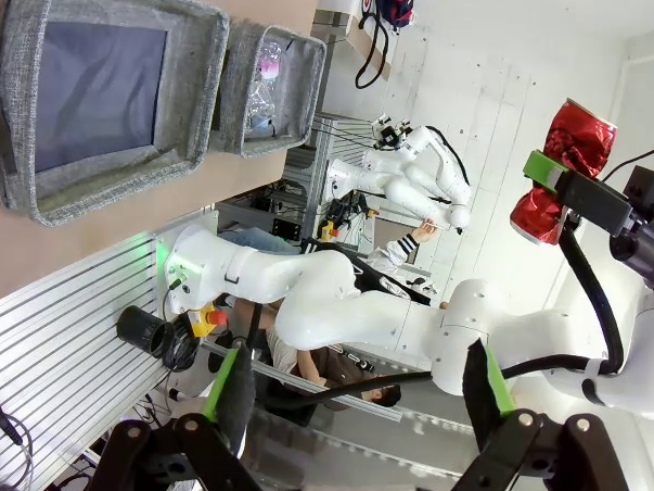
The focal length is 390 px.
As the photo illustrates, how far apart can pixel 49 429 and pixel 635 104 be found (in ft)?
12.875

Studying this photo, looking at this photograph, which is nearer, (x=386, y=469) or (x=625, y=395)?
(x=625, y=395)

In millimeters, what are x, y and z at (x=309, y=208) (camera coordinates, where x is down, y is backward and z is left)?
(-179, -1876, 83)

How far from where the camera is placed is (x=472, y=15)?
9.684 ft

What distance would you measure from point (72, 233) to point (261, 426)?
3.151 metres

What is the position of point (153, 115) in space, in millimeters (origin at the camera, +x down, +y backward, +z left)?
(-175, -476, 234)

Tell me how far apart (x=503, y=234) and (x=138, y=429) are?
3618 millimetres

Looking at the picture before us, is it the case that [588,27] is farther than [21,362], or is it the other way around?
[588,27]

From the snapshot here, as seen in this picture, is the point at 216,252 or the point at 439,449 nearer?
the point at 216,252

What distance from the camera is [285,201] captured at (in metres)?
2.102

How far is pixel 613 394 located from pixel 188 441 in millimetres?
469

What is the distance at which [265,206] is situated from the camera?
7.063ft

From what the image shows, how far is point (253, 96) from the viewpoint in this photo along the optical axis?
64.7 centimetres

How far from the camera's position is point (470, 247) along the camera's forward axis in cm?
343.3

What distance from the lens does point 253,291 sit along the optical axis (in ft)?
2.702

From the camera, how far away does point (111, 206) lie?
46.1 centimetres

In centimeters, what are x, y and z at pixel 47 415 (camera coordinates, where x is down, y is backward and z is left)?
(31.1, -54.8, 52.1)

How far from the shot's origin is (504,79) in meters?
3.018

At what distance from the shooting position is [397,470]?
2.846m

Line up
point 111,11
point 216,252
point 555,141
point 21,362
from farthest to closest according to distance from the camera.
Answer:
point 216,252 > point 21,362 > point 111,11 > point 555,141

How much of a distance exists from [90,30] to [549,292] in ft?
12.534

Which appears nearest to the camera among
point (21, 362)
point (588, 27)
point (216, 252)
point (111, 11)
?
point (111, 11)

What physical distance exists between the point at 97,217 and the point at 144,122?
0.457 feet
